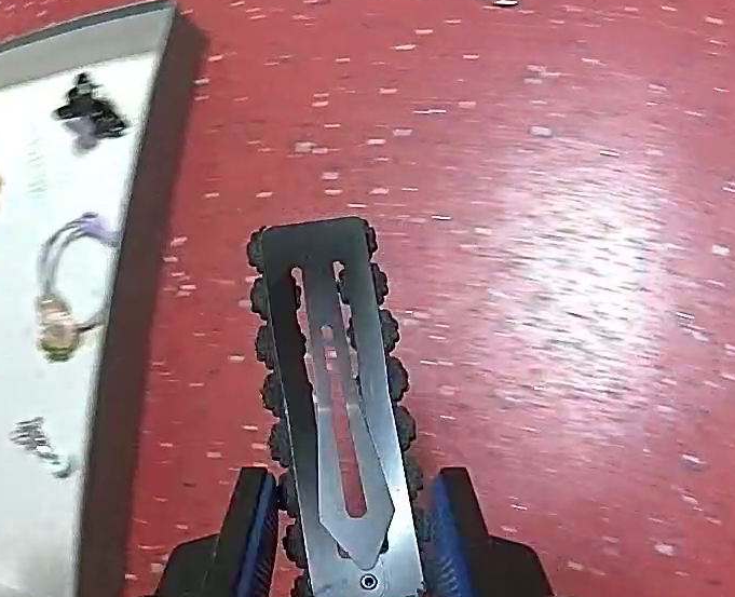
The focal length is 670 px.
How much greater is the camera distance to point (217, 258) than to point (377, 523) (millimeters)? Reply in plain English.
Point (217, 258) sits 163 millimeters further back.
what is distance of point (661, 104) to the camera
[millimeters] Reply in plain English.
Looks like 243 millimeters.
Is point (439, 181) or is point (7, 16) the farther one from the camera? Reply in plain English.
It would be point (7, 16).
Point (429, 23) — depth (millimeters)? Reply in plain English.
Maybe 281 millimeters.
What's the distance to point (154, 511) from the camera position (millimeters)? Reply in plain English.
The depth is 256 millimeters.
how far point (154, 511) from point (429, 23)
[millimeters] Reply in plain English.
~243 millimeters
